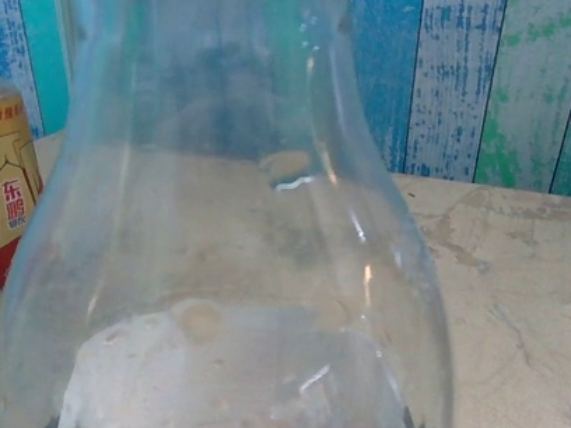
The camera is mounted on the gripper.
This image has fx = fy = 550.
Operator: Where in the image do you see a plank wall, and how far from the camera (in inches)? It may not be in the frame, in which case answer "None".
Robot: 504,42, 24 inches
